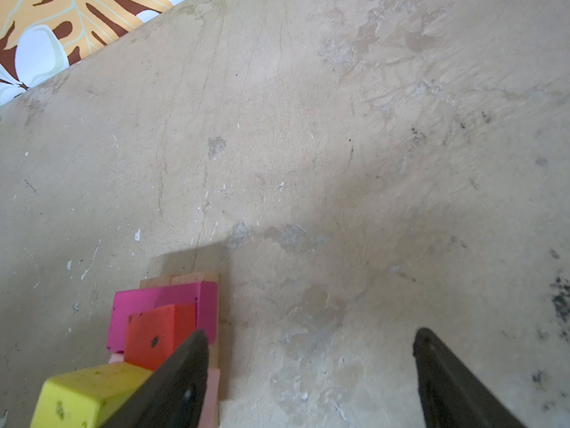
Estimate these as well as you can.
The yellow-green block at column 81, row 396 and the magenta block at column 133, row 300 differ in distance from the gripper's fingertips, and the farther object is the magenta block.
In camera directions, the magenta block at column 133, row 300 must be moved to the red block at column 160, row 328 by 3.0 cm right, 0.1 cm down and 2.8 cm back.
